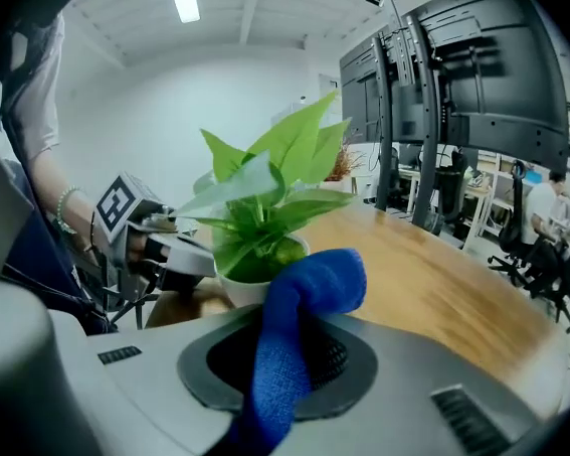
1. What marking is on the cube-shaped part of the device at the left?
It has a black-and-white square pattern, like a fiducial marker.
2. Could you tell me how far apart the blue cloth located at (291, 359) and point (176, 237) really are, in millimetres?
203
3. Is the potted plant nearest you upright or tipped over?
It is standing upright.
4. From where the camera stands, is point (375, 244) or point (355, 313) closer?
point (355, 313)
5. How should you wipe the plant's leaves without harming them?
Wipe each leaf lightly along its length, without pulling or bending it.
